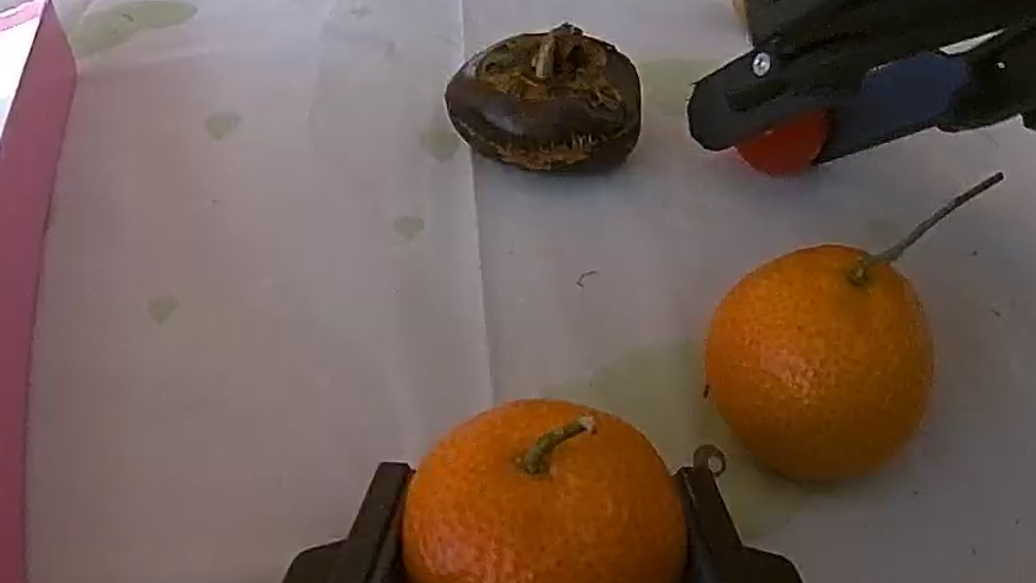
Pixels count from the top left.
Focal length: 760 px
Horizontally in the image, the small red fruit near x=781, y=150 is, relative to the orange oval fruit near x=542, y=518, to the right.
Taking the small red fruit near x=781, y=150 as reference, the dark brown fruit near x=548, y=100 appears on the left side in the photo.
Sliding the orange oval fruit near x=542, y=518 over to the small red fruit near x=781, y=150 would move it in the image in this vertical direction: up.
the orange oval fruit near x=542, y=518 is the destination; in depth from the camera, the dark brown fruit near x=548, y=100 goes closer
Considering only the image's vertical axis, the way the dark brown fruit near x=548, y=100 lies from the orange oval fruit near x=542, y=518 is up.
toward the small red fruit near x=781, y=150, the camera-relative depth direction for the orange oval fruit near x=542, y=518: farther
